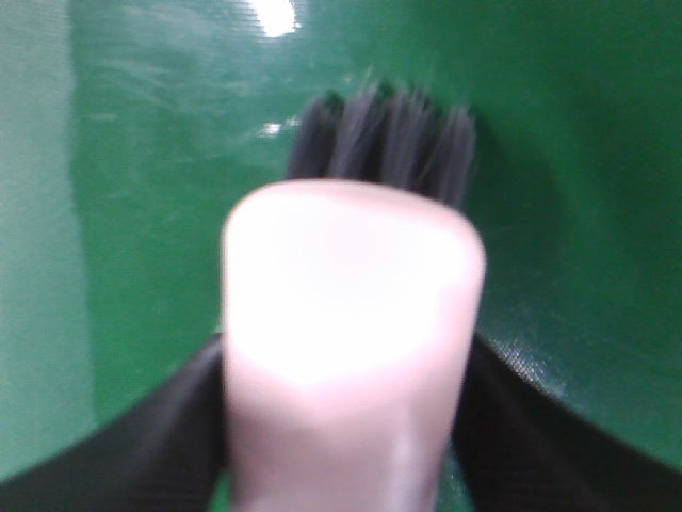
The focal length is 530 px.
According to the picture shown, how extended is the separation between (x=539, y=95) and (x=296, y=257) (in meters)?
0.07

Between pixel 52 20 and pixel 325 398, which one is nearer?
pixel 325 398

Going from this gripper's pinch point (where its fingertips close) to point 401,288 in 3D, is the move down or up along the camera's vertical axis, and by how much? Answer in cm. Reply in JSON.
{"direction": "up", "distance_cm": 2.2}

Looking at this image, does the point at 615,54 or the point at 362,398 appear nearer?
the point at 362,398

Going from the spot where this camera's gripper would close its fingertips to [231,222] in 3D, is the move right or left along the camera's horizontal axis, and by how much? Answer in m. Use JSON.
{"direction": "left", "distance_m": 0.020}

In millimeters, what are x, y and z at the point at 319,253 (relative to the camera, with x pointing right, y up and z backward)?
(-4, -3, -86)

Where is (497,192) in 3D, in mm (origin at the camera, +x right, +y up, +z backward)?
(38, 11, -129)

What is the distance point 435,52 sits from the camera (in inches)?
4.65

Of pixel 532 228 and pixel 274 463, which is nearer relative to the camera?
pixel 274 463

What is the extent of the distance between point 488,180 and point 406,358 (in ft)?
0.19

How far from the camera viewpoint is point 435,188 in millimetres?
120

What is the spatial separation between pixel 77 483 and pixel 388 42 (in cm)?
10.1

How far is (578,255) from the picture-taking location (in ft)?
0.43

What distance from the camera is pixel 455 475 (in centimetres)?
16.7

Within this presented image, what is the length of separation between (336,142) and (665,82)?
7.2 centimetres

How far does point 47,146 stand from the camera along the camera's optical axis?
14.2 cm

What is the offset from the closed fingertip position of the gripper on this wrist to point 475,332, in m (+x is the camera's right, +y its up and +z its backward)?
(0.037, 0.004, -0.025)

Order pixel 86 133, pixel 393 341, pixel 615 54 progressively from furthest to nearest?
1. pixel 86 133
2. pixel 615 54
3. pixel 393 341

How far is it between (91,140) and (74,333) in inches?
2.55

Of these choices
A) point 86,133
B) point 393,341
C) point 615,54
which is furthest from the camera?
point 86,133

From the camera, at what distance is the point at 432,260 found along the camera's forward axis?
0.288ft

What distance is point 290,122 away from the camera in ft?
0.42

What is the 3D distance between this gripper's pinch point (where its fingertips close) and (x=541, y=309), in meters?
0.06

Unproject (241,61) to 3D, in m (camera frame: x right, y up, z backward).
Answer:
(-0.023, 0.042, -0.124)

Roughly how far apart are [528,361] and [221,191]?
0.315ft

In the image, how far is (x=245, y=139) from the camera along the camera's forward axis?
0.433 ft

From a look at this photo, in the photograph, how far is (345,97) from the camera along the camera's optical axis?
12.3cm
